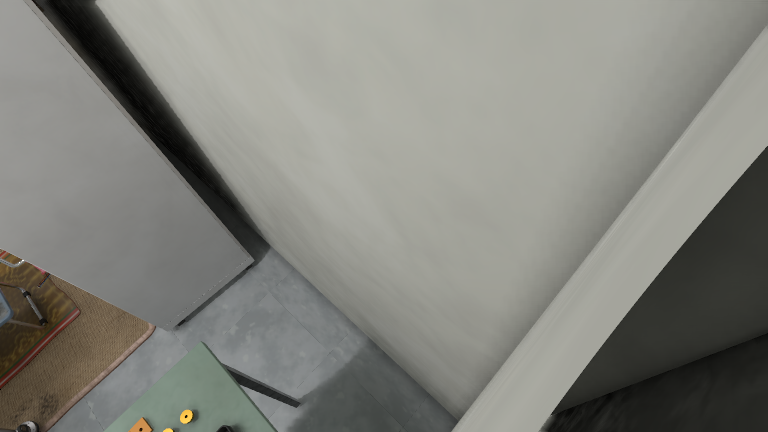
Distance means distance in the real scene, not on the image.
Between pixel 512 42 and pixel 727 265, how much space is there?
0.556 feet

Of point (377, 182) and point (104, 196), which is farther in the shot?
point (104, 196)

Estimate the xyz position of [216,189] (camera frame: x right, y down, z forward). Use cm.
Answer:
(-81.2, -12.8, 200.6)

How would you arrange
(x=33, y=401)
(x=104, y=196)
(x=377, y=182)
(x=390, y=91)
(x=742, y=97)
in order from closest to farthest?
(x=742, y=97), (x=390, y=91), (x=377, y=182), (x=104, y=196), (x=33, y=401)

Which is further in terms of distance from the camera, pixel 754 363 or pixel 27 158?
pixel 27 158

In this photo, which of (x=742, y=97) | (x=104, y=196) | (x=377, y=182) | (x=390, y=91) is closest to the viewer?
(x=742, y=97)

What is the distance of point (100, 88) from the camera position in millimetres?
1035

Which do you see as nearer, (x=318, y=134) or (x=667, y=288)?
(x=667, y=288)

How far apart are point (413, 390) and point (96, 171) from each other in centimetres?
131.6

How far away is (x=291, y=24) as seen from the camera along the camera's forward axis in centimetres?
38.2

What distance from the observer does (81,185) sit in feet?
3.76

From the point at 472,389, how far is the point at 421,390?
730 millimetres

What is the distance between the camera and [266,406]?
165.3cm

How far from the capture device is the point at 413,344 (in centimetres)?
110.4

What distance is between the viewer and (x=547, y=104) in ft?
0.78

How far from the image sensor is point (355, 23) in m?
0.31

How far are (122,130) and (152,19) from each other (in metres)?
0.55

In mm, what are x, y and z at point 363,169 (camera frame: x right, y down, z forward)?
(-25, -56, 502)

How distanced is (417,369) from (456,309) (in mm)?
844

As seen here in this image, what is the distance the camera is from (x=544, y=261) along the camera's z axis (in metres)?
0.36

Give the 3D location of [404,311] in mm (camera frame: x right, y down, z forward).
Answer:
(44, 207, 898)

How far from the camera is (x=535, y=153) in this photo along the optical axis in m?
0.27

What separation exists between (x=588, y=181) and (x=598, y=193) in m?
0.01
